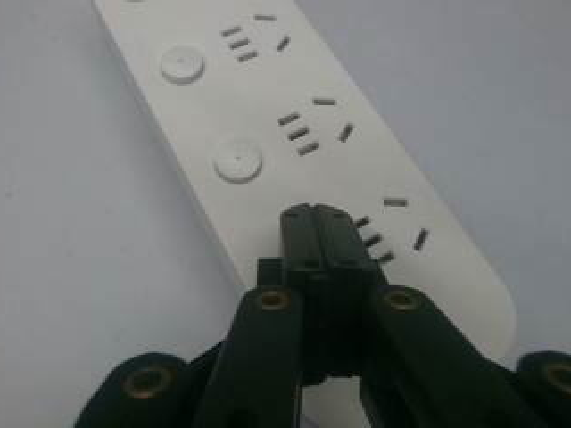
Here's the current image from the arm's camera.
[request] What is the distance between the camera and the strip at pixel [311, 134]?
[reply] 126 mm
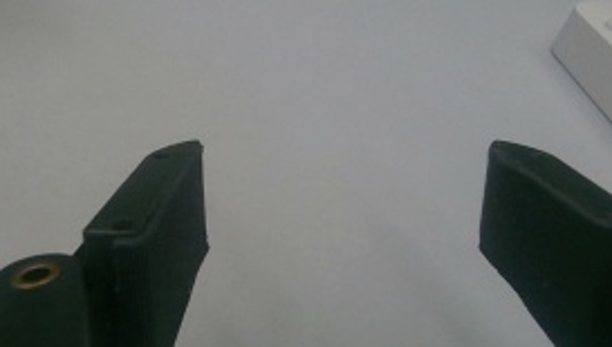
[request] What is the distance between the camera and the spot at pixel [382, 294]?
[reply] 179 mm
